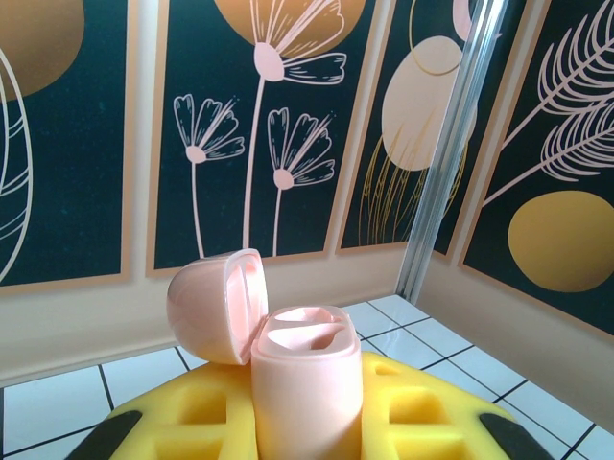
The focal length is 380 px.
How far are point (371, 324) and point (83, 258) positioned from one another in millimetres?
487

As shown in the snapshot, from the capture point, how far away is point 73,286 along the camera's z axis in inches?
18.56

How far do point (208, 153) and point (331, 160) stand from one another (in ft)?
0.717

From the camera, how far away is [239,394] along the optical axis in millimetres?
69

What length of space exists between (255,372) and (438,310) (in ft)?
2.808

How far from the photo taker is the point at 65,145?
1.359ft

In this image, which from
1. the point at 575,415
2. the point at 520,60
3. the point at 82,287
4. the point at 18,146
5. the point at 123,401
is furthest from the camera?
the point at 520,60

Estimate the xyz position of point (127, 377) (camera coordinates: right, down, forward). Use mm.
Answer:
(-227, 185, 481)

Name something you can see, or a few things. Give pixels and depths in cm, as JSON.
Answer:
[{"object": "open charging case", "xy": [307, 384], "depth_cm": 6.1}]

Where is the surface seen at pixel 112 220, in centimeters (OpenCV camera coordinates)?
(-24.1, -1.4, 47.2)

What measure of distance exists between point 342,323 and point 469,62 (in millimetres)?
810

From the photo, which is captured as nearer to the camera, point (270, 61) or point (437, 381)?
point (437, 381)

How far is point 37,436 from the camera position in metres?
0.386

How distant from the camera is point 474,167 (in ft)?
2.526

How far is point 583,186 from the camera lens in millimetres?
622

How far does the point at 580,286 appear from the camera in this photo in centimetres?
63.3

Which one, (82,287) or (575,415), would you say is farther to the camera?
(575,415)

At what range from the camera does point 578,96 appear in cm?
61.9
